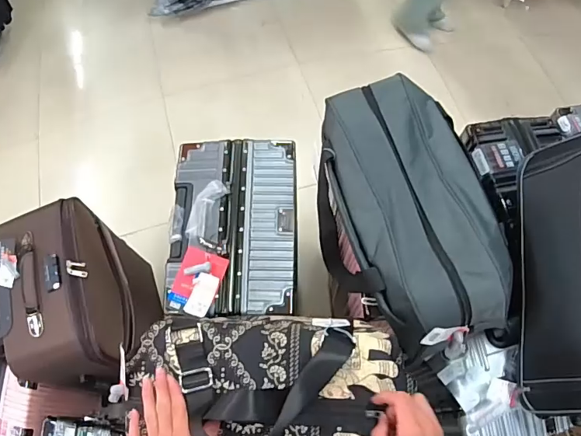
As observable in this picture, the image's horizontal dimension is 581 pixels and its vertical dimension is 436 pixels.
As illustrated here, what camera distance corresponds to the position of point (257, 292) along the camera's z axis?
951 millimetres

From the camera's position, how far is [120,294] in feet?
3.428

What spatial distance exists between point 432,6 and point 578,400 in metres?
1.844

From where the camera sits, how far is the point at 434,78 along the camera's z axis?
195.9 centimetres

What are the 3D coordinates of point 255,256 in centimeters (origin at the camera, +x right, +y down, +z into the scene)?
(-7.1, 7.8, 97.5)

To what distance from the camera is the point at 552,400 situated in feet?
2.341

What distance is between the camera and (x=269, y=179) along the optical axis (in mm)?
1054

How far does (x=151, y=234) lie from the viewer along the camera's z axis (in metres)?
1.692

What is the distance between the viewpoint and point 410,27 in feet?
6.699

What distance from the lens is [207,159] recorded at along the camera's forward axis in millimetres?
1061

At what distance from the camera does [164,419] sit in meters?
0.557

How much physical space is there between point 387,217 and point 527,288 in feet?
1.139

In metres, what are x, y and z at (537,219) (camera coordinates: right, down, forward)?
(0.472, -0.010, 0.829)

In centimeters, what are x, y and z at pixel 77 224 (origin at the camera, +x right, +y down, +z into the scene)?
(-47.3, 0.5, 99.1)
